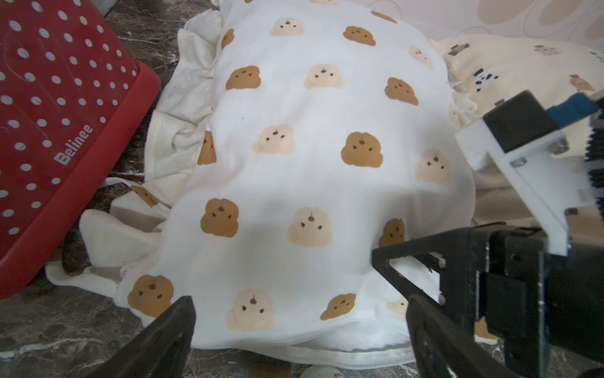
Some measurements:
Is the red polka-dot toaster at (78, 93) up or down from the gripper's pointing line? You'd move up.
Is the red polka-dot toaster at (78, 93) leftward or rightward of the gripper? Left, as far as I can tell.
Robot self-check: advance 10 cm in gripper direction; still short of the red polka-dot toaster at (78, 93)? Yes
